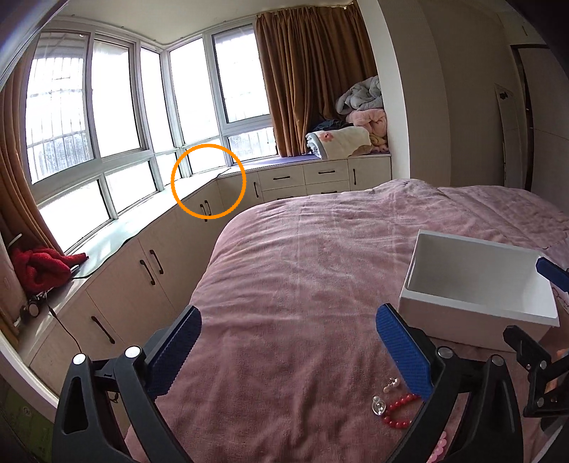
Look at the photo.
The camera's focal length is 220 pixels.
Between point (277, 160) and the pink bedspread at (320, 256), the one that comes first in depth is the pink bedspread at (320, 256).
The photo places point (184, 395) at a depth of 249 mm.
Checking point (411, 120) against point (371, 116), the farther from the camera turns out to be point (371, 116).
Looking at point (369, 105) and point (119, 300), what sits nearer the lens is point (119, 300).
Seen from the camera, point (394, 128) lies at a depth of 1309 mm.
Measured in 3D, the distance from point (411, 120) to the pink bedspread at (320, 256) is 1255 mm.
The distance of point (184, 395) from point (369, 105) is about 1969 mm.
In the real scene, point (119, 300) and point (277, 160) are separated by 1708 mm, point to point.
